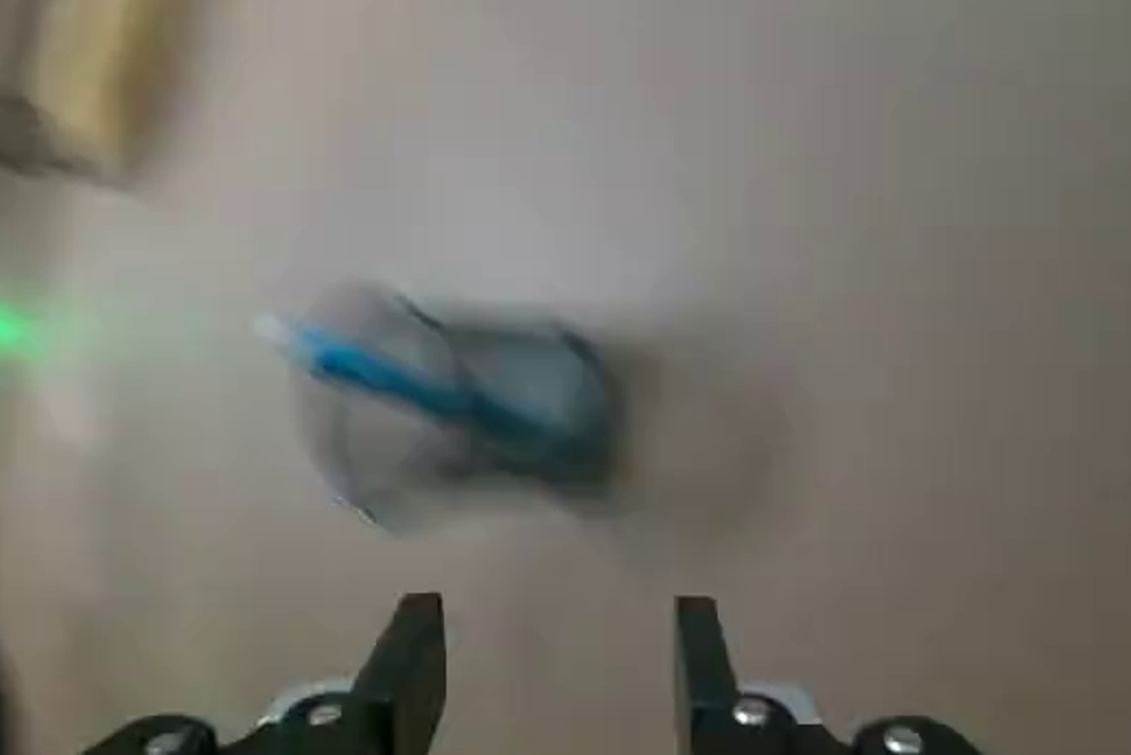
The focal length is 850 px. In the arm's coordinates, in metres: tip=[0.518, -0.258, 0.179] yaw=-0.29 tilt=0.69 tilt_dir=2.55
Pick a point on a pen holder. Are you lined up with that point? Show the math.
Pen holder: pixel (484, 408)
Where the gripper would land, going straight down: (904, 518)
Error right in the picture ≈ -0.172 m
Error up in the picture ≈ 0.038 m
Picture right, in the arm's axes = (cos(yaw), sin(yaw)) = (cos(-0.29), sin(-0.29)) = (0.958, -0.286)
Picture up, in the arm's axes = (-sin(yaw), cos(yaw)) = (0.286, 0.958)
Move = error right · picture right + error up · picture up = -0.172 · (0.958, -0.286) + 0.038 · (0.286, 0.958) = (-0.154, 0.086) m
New position = tip + move = (0.518, -0.258) + (-0.154, 0.086) = (0.364, -0.172) m
Distance to move = √((-0.154)² + 0.086²) = 0.176 m
Lined up (within 0.02 m)? 0.176 ≥ 0.02, so no
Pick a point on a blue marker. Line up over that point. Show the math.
Blue marker: pixel (399, 381)
Where the gripper would land, going straight down: (904, 518)
Error right in the picture ≈ -0.189 m
Error up in the picture ≈ 0.050 m
Picture right, in the arm's axes = (cos(yaw), sin(yaw)) = (cos(-0.29), sin(-0.29)) = (0.958, -0.286)
Picture up, in the arm's axes = (-sin(yaw), cos(yaw)) = (0.286, 0.958)
Move = error right · picture right + error up · picture up = -0.189 · (0.958, -0.286) + 0.050 · (0.286, 0.958) = (-0.167, 0.102) m
New position = tip + move = (0.518, -0.258) + (-0.167, 0.102) = (0.351, -0.156) m
Distance to move = √((-0.167)² + 0.102²) = 0.196 m
Lined up already (within 0.02 m)? 0.196 ≥ 0.02, so no
